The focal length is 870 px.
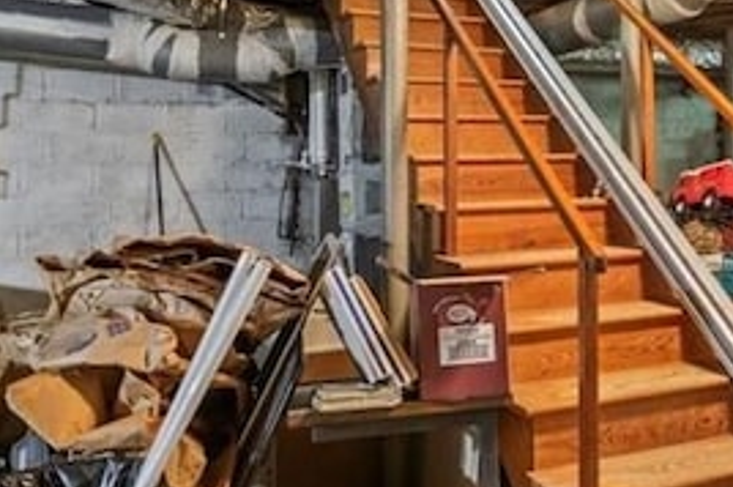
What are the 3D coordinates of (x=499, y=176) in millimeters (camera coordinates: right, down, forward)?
(601, -301, 3829)

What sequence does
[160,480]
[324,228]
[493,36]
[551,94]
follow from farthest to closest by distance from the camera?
[324,228] → [493,36] → [551,94] → [160,480]

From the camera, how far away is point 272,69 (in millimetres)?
4989

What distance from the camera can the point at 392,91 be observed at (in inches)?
125

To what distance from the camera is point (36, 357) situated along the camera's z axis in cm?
257

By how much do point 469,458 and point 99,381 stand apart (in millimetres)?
1129

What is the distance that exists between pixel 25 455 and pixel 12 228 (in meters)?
3.35

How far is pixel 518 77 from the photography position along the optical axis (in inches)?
171

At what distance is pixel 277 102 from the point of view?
19.0 feet

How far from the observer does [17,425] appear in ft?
10.4

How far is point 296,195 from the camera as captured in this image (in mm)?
5878

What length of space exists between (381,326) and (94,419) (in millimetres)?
814

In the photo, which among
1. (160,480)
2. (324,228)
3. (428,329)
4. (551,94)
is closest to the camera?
(160,480)

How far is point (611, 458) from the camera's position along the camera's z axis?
105 inches

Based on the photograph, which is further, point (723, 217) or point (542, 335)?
point (723, 217)

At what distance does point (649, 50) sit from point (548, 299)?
3.73 ft

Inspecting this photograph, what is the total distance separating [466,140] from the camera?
3.99m

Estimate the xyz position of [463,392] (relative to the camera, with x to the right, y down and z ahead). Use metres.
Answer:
(0.30, 0.44, 2.61)

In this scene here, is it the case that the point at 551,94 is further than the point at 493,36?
No

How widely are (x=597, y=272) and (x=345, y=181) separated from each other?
8.83 feet

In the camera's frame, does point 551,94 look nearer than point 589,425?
No

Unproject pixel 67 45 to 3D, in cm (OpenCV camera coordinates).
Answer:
(-153, -105, 482)

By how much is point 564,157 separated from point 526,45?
0.54 m
